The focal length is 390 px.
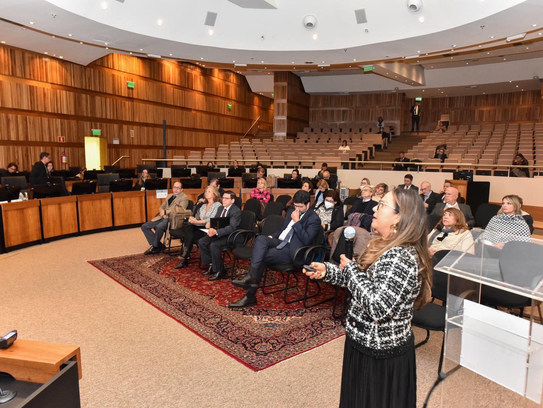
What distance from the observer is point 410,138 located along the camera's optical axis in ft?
64.1

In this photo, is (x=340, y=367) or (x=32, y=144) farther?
(x=32, y=144)

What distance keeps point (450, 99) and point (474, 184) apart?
46.0 ft

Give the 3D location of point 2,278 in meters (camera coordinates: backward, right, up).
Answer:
(-5.07, -3.49, -0.97)

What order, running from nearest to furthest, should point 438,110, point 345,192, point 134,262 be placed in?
point 134,262 < point 345,192 < point 438,110

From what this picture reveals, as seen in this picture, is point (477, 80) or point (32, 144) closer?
point (32, 144)

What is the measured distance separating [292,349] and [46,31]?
997 centimetres

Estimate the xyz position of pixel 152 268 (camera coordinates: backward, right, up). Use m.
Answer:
(-5.61, -1.71, -0.93)

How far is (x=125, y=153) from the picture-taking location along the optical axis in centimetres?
1461

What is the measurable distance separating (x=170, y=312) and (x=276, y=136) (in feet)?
51.3

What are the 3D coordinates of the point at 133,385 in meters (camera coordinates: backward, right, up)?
(-2.78, -0.98, -1.29)

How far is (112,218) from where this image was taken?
8.25 metres

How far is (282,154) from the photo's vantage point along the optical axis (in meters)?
14.6

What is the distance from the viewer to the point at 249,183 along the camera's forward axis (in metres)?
9.54

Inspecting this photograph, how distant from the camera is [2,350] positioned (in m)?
1.58

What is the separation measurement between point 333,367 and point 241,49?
10.5 meters

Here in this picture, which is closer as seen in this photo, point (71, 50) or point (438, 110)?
point (71, 50)

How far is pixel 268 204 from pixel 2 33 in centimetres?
853

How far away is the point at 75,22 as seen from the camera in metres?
8.79

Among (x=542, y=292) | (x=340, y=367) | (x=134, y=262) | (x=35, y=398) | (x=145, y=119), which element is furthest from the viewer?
(x=145, y=119)

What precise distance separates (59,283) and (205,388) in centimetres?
312

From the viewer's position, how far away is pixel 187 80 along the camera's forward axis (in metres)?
17.1

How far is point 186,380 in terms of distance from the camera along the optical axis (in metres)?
2.84
